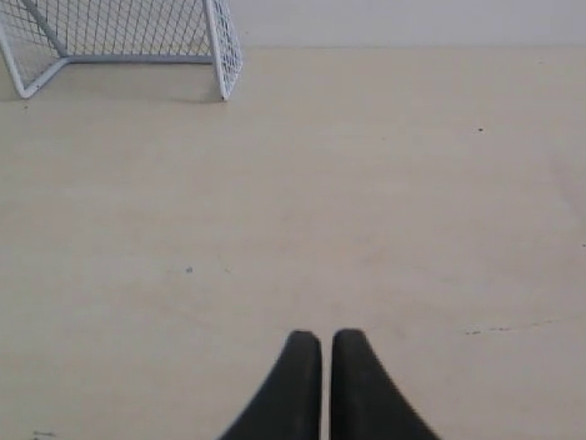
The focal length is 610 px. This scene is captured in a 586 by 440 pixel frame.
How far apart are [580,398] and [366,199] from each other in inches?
7.84

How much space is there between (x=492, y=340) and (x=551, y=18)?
422mm

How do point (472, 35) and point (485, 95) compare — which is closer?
point (485, 95)

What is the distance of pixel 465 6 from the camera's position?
62.3 centimetres

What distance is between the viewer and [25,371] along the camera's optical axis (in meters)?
0.345

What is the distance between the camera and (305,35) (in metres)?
0.671

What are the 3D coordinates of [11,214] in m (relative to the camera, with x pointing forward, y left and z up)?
(0.464, 0.203, 0.004)

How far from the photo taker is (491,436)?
0.287 metres

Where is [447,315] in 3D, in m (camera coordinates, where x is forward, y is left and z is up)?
(0.349, -0.089, -0.055)

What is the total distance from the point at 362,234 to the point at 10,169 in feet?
0.973

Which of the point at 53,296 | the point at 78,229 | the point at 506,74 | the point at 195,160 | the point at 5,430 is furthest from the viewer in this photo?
the point at 506,74

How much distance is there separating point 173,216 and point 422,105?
252 mm

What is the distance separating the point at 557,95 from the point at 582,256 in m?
0.228

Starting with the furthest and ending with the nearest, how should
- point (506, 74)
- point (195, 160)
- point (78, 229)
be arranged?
point (506, 74) > point (195, 160) > point (78, 229)

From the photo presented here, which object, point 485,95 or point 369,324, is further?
point 485,95

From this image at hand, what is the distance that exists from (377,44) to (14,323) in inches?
18.13

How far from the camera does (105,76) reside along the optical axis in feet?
2.142

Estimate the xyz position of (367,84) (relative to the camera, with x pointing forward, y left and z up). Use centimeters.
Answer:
(59.7, -7.3, 13.3)

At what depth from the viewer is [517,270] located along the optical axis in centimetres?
37.3

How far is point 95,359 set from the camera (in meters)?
0.347

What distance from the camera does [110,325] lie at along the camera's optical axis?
367mm

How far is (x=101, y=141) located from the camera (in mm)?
543

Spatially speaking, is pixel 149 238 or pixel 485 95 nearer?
pixel 149 238
